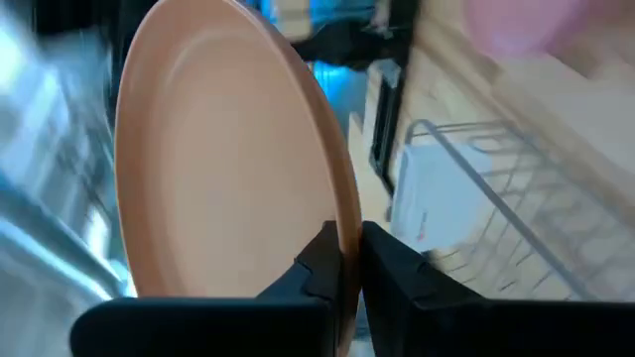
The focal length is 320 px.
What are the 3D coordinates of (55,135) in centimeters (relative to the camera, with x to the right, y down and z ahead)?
(-223.1, -38.7, 266.8)

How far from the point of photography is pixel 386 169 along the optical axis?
867 millimetres

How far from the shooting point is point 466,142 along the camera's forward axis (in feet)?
1.698

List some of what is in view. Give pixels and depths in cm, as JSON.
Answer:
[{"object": "plate", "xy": [228, 169], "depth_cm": 15.7}]

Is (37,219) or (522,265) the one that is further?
(37,219)

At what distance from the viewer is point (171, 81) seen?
176 mm

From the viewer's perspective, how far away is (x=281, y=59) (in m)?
0.091

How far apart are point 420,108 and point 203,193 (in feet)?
1.813

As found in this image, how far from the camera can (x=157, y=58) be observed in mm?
170

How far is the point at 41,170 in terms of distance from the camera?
259.7cm

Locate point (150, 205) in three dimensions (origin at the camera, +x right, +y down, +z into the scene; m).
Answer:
(-0.111, 0.016, 0.209)

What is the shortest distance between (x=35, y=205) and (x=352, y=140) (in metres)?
2.801

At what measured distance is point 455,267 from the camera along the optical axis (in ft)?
2.124

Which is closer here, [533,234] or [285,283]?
[285,283]

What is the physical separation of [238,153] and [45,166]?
3.338m

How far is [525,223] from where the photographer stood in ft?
1.423

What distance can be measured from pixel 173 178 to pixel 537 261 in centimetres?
46.3

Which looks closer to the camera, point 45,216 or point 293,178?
point 293,178
